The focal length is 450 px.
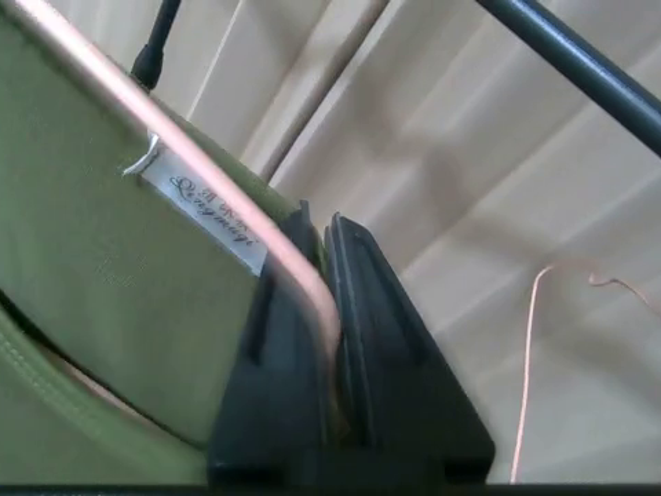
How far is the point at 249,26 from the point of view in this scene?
0.65 meters

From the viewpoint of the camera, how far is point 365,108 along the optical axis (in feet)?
2.07

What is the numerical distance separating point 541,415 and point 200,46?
33.05 inches

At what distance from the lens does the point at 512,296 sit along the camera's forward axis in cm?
66.3

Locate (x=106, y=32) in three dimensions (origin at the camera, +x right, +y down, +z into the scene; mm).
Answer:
(-451, -436, 851)

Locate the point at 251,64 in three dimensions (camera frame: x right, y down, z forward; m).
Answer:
(-0.122, -0.283, 0.674)

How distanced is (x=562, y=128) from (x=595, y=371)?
0.34m

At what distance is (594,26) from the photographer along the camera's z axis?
1.596ft

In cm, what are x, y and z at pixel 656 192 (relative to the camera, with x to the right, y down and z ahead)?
(36.6, -6.3, 53.2)

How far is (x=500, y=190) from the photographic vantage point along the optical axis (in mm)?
605

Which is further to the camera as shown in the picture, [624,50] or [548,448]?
[548,448]

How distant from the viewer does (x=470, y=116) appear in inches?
23.08

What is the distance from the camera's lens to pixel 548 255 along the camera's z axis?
615mm

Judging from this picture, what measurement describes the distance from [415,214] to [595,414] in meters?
0.38

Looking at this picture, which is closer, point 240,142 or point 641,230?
point 641,230

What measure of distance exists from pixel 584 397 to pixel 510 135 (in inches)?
15.51

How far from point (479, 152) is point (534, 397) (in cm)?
38.7

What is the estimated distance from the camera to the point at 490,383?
73.1 cm

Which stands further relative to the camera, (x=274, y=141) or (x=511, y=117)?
(x=274, y=141)

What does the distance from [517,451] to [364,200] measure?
48.8 cm

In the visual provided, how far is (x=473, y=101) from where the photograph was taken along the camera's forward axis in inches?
22.76
